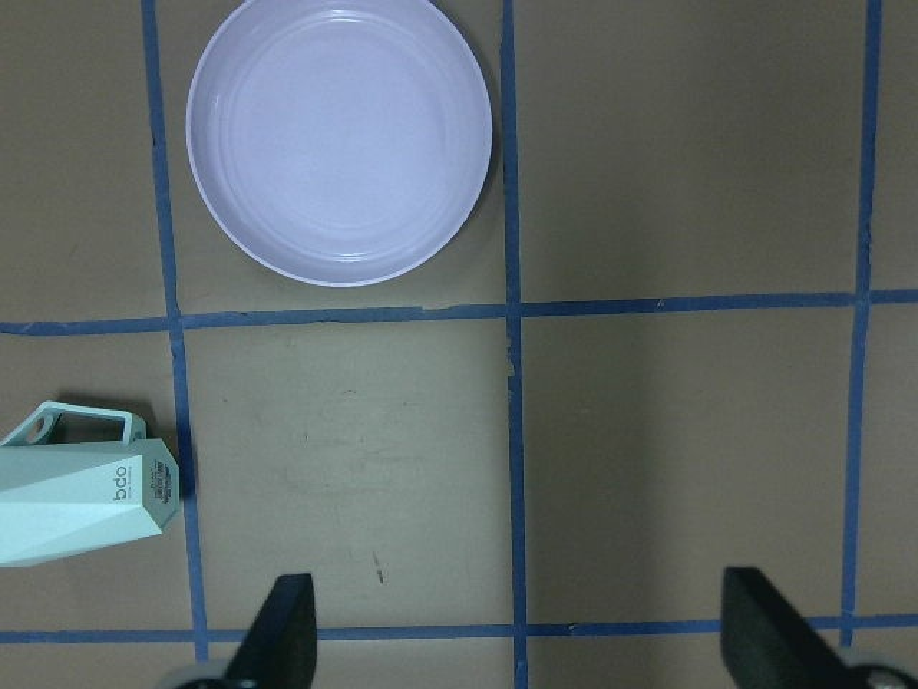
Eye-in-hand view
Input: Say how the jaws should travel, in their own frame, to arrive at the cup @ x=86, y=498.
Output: left 0.253 meters, down 0.068 meters, forward 0.253 meters
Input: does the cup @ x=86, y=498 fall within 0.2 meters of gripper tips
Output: no
